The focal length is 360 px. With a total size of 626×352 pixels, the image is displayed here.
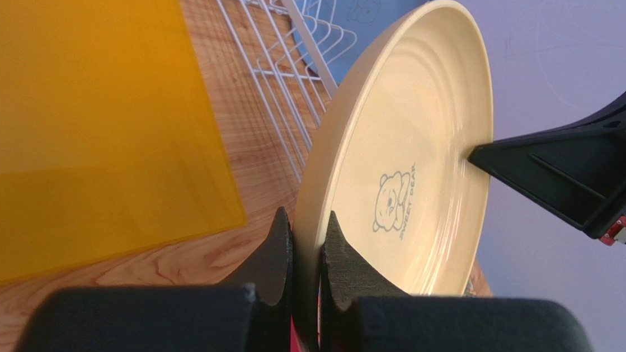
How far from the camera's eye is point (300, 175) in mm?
412

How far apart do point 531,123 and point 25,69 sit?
0.719 m

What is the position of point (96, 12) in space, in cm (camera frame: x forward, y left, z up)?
(29.2, 17.7, 13.4)

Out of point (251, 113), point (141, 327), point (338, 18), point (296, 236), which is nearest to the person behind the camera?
point (141, 327)

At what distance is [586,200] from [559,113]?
0.494 meters

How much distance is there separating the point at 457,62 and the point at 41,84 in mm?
265

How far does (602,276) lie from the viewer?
2.037 feet

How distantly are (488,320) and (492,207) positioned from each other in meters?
0.753

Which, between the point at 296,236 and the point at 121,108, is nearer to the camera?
the point at 296,236

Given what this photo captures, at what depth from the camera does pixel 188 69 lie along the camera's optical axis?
345mm

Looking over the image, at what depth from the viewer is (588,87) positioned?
1.969 ft

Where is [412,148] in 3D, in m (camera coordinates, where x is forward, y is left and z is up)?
(0.199, -0.054, 0.015)

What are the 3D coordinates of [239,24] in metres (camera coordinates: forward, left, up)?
(0.435, 0.089, 0.183)

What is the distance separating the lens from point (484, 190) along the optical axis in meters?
0.255

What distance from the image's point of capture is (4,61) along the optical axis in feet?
0.742

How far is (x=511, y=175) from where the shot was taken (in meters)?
0.240

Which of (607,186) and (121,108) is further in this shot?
(121,108)

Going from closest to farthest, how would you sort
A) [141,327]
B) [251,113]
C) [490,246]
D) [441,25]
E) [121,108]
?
[141,327]
[441,25]
[121,108]
[251,113]
[490,246]

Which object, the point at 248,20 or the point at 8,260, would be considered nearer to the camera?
the point at 8,260

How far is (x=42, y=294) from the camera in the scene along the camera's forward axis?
0.670ft

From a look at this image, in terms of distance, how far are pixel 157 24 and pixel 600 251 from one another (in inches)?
29.44

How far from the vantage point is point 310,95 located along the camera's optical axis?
1.606 feet

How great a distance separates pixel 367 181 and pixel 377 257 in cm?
4.4
